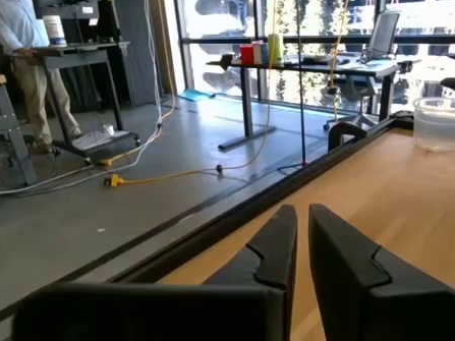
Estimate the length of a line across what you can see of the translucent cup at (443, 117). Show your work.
Real size ≈ 10.4 cm
Opposite edges: (443, 98), (443, 151)
Size in pixels = 151 − 98 = 53 px
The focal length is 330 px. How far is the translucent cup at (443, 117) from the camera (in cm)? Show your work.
Depth = focal length × real size ÷ size in pixels = 330 × 10.4 ÷ 53 = 64.8 cm
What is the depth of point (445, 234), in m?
0.397
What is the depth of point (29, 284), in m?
1.507
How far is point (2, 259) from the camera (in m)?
1.695
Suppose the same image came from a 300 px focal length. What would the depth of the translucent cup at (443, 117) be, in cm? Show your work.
Depth = focal length × real size ÷ size in pixels = 300 × 10.4 ÷ 53 = 58.9 cm
